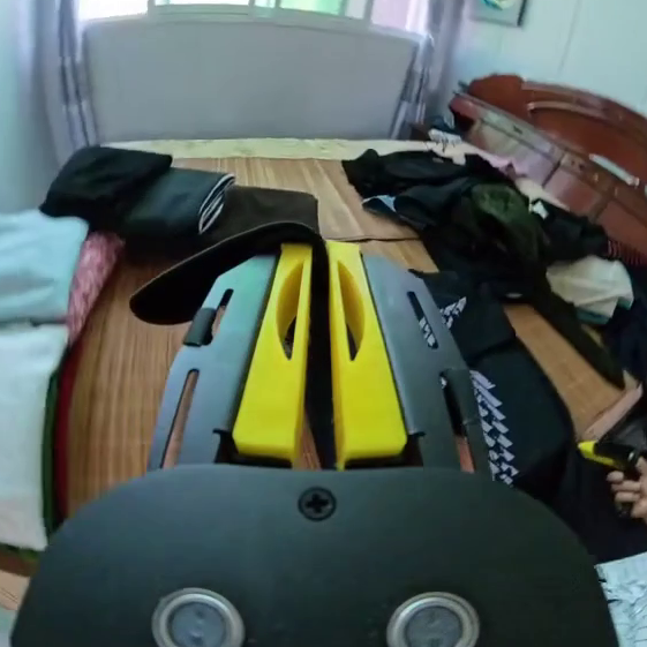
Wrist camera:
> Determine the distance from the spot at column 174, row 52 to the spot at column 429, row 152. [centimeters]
180.9
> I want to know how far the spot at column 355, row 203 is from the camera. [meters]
1.167
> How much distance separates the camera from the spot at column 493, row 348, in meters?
0.756
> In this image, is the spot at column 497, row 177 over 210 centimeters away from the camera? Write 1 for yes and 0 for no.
0
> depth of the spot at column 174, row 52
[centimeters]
151.7
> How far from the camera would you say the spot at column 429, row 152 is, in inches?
56.1
